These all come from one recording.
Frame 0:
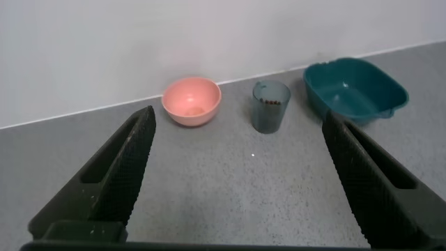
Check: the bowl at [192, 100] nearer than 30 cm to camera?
No
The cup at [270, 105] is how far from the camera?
~48.0 cm
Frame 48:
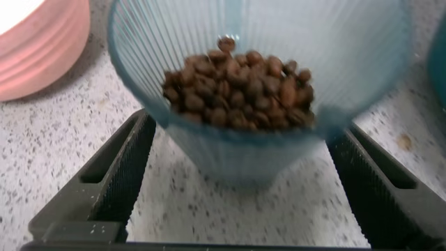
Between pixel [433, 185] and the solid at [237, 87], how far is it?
~14.2 cm
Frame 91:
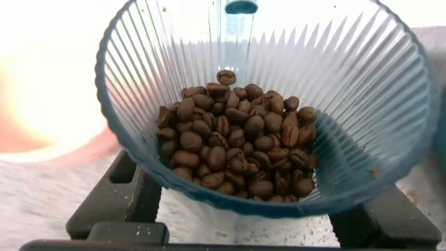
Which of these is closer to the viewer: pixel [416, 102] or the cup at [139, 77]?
Pixel [416, 102]
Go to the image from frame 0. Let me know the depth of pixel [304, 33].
~66.0 cm
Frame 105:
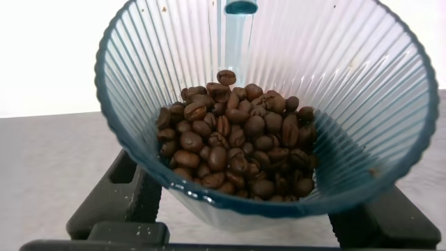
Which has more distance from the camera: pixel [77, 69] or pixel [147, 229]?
Pixel [77, 69]
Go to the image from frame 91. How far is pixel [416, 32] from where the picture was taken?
~26.6 cm
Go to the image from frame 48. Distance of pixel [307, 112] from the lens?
~10.9 cm
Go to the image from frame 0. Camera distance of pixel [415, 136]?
~54.1 cm
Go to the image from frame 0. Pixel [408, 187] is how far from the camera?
~7.5 cm
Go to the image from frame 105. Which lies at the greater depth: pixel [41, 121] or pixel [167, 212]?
Pixel [41, 121]
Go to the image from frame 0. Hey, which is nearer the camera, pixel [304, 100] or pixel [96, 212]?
Pixel [96, 212]
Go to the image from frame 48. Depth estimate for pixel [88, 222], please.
~6.1 cm
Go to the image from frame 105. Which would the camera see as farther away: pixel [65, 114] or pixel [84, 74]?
Pixel [65, 114]
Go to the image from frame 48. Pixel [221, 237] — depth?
~13.2 cm
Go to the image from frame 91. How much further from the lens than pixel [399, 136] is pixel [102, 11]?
~18.7 cm
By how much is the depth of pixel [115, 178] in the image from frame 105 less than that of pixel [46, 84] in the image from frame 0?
49.4 cm
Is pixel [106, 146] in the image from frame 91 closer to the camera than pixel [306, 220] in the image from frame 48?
No
